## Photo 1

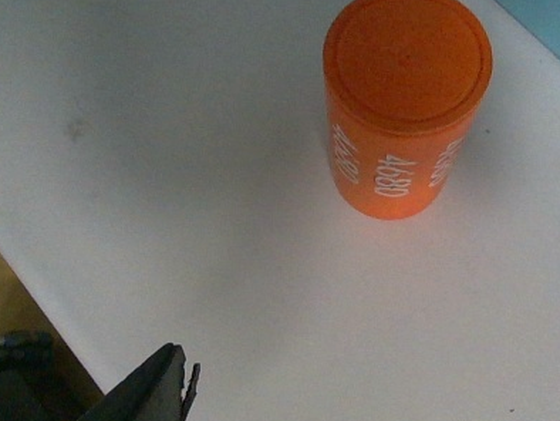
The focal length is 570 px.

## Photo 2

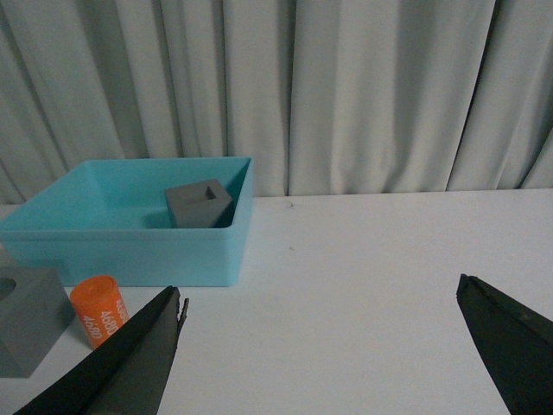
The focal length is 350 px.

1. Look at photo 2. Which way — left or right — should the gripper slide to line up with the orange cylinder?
Left.
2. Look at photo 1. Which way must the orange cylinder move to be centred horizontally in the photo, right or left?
Left.
